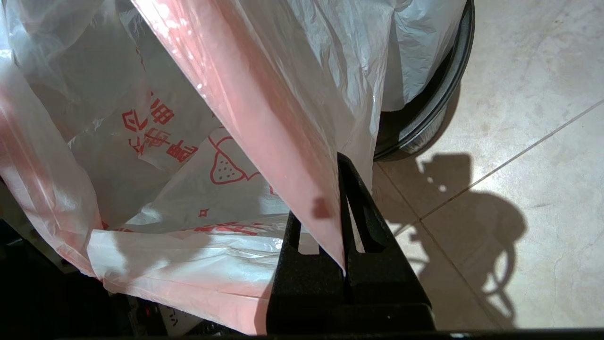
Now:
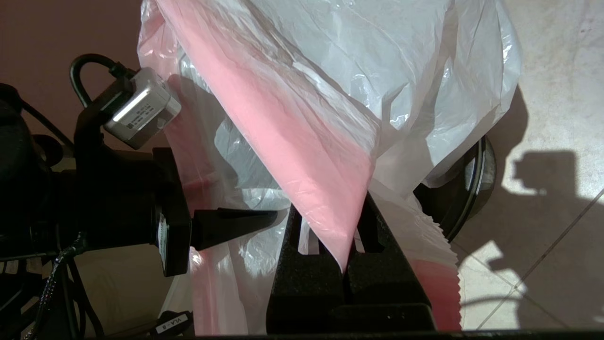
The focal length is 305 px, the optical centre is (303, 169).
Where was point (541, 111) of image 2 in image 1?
[497, 82]
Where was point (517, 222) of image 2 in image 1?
[441, 169]
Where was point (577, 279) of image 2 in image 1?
[466, 221]
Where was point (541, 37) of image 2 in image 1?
[524, 15]
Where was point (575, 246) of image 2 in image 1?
[475, 197]
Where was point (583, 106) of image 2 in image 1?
[528, 88]
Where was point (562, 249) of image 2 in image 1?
[465, 197]
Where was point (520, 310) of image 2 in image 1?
[417, 237]
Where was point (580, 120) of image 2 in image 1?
[521, 98]
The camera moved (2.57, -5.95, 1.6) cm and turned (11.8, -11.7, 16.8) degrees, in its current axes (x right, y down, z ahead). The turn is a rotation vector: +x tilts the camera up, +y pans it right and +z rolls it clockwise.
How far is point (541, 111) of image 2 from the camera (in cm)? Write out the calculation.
In image 1: (497, 82)
Lens distortion: small
With the camera's turn undone = (497, 82) rotated by (-11.8, 11.7, -16.8) degrees = (552, 72)
Parallax in y = 72 - 111 = -39 px
Pixels from centre = 72 - 169 = -97 px
Depth = (focal length * move down - pixels from centre * move ahead) / parallax = (305 * (-5.95) - (-97) * 1.6) / (-39) = (-1814.75 - (-155.2)) / (-39) = -1659.55 / (-39) = 42.6 cm
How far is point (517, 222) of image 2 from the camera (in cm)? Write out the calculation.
In image 1: (441, 169)
Lens distortion: small
With the camera's turn undone = (441, 169) rotated by (-11.8, 11.7, -16.8) degrees = (528, 180)
Parallax in y = 180 - 222 = -42 px
Pixels from centre = 180 - 169 = 11 px
Depth = (focal length * move down - pixels from centre * move ahead) / parallax = (305 * (-5.95) - 11 * 1.6) / (-42) = (-1814.75 - 17.6) / (-42) = -1832.35 / (-42) = 43.6 cm
